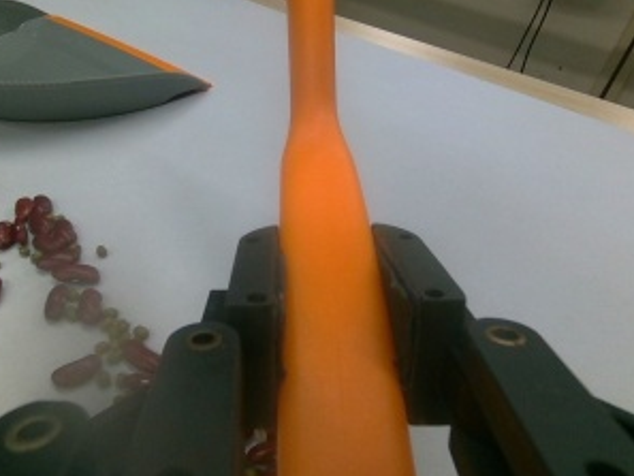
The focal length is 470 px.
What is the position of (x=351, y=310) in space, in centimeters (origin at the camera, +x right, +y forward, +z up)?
(0.6, 8.2, -1.3)

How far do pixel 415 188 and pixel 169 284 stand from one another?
0.447 ft

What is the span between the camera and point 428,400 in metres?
0.079

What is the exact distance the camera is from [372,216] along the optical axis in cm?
22.6

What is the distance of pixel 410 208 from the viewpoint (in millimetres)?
236

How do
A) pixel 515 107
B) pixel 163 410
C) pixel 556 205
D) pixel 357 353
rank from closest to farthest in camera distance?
pixel 163 410 < pixel 357 353 < pixel 556 205 < pixel 515 107

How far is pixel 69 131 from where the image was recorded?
0.251m

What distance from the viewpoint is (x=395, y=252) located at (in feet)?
0.301

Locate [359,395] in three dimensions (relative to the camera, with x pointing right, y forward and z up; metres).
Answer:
(0.007, 0.074, -0.025)

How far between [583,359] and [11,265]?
223 millimetres

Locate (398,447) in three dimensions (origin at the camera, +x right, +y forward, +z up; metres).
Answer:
(0.012, 0.071, -0.031)

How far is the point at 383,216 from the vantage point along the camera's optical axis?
0.227 metres

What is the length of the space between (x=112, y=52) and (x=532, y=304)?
311mm

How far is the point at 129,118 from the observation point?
26.9cm

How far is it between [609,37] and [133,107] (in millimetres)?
1296

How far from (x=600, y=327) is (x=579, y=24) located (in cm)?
126.8

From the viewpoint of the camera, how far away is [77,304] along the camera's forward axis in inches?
6.50

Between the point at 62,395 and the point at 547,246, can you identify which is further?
the point at 547,246

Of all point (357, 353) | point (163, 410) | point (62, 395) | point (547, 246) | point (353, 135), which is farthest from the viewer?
point (353, 135)

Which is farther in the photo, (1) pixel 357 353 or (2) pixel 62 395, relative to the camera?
(2) pixel 62 395

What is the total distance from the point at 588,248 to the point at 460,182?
2.69 inches

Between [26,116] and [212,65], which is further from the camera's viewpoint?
[212,65]

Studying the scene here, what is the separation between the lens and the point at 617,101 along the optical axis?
1.253 metres
